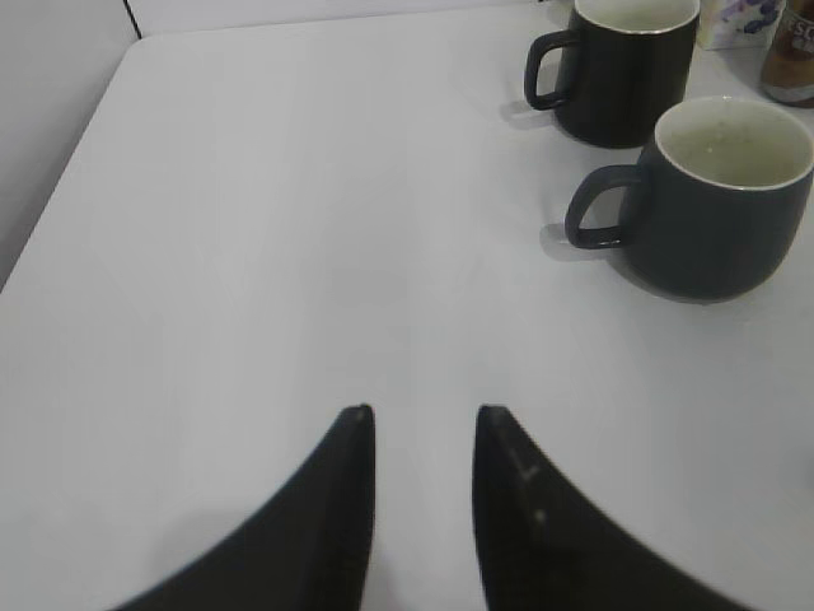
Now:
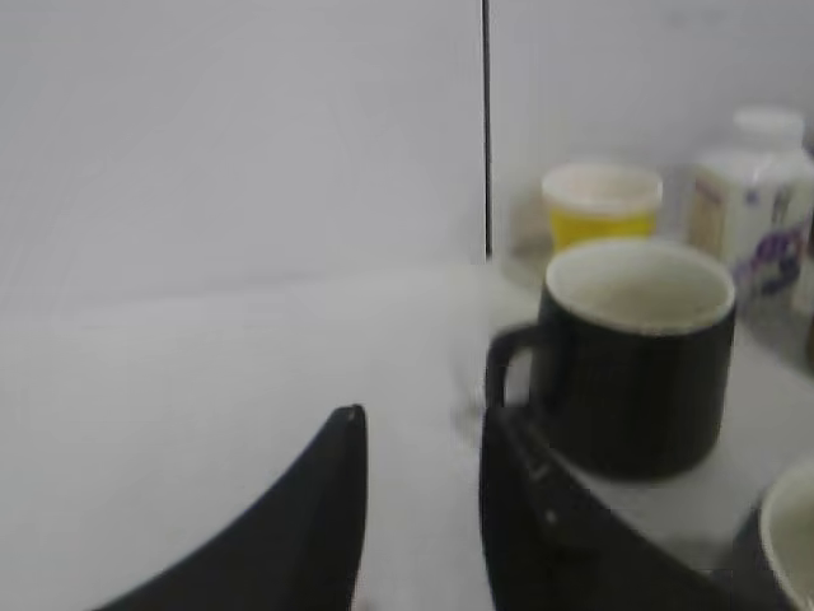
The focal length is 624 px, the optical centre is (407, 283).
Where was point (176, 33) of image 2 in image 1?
out of view
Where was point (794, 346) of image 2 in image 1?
[753, 69]
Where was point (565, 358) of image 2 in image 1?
[580, 56]
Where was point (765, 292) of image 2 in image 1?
[747, 31]
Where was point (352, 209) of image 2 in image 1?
out of view
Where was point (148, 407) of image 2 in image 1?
[291, 98]
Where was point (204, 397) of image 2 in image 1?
[328, 93]
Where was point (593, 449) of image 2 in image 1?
[591, 121]
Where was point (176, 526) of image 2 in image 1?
[327, 159]
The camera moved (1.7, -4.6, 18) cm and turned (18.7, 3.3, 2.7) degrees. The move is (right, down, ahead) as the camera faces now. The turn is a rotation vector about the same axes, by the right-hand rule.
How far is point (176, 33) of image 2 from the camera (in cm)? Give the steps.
Same point in image 1: out of view, so can't triangulate
Estimated depth: about 39.0 cm
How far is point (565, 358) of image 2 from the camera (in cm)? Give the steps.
Same point in image 1: (580, 56)
Lens distortion: small
With the camera's turn undone = (580, 56) rotated by (-18.7, -3.3, -2.7) degrees = (527, 264)
Parallax in y = 264 - 358 = -94 px
Pixels from centre = 264 - 283 = -19 px
Depth = (focal length * move down - pixels from centre * move ahead) / parallax = (624 * (-4.6) - (-19) * 18) / (-94) = (-2870.4 - (-342)) / (-94) = -2528.4 / (-94) = 26.9 cm
